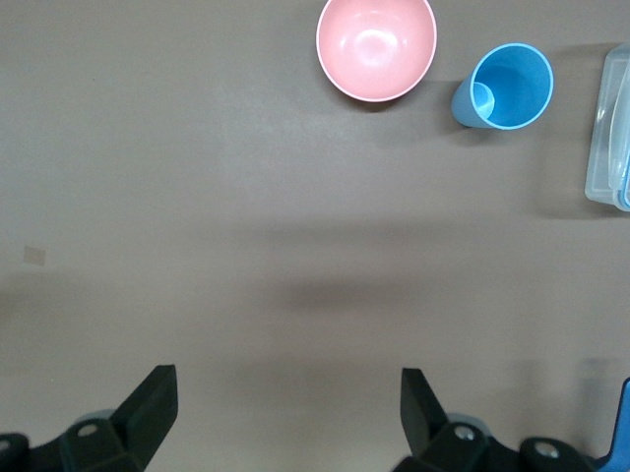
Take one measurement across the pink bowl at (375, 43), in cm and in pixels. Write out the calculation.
Physical span ≈ 13.1 cm
Edges: (318, 51), (434, 51)
Apparent span = 434 - 318 = 116 px
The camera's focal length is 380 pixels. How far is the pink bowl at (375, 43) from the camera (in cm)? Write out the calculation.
Depth = focal length * physical span / apparent span = 380 * 13.1 / 116 = 42.9 cm
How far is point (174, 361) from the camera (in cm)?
55.8
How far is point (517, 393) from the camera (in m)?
0.555
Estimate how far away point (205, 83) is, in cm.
48.7
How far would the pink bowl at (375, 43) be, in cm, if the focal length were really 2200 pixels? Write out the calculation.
Depth = focal length * physical span / apparent span = 2200 * 13.1 / 116 = 248.4 cm
